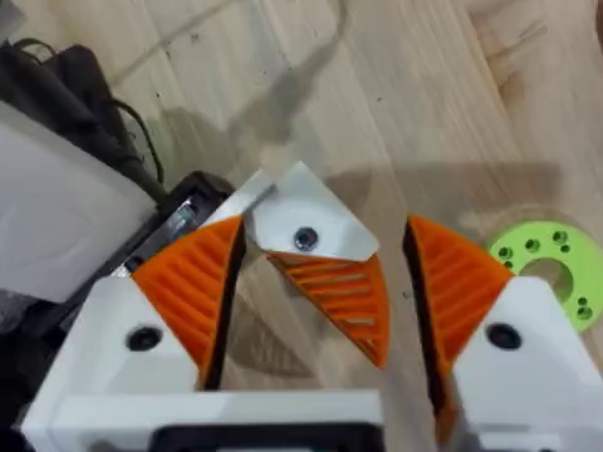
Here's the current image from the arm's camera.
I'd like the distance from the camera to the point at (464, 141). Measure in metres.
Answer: I'd say 0.345 m.
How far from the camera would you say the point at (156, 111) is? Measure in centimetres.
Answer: About 38.5 cm from the camera.
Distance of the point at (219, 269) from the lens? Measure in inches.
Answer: Looks like 5.7 in.
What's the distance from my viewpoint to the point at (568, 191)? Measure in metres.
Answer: That's 0.335 m.
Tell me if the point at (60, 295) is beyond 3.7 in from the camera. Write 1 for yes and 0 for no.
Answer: 1
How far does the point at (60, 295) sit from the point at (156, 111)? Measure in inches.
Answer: Just about 9.3 in.
